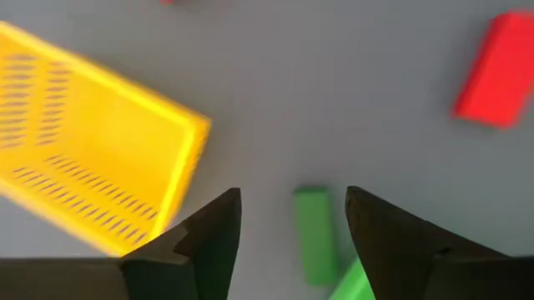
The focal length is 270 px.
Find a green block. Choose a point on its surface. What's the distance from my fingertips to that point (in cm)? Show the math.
Where the fingertips would meet: pixel (294, 199), depth ≈ 11.0 cm
Green block: pixel (312, 197), depth ≈ 19.4 cm
Forward = object depth - fingertip depth = 19.4 - 11.0 = 8.4 cm
Right of the fingertips ≈ 2.1 cm
Down from the fingertips ≈ 1.3 cm
Distance = √(forward² + right² + down²) = √(8.4² + 2.1² + 1.3²) = 8.8 cm
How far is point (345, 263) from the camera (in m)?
0.215
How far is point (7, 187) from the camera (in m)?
0.192
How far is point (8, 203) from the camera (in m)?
0.270
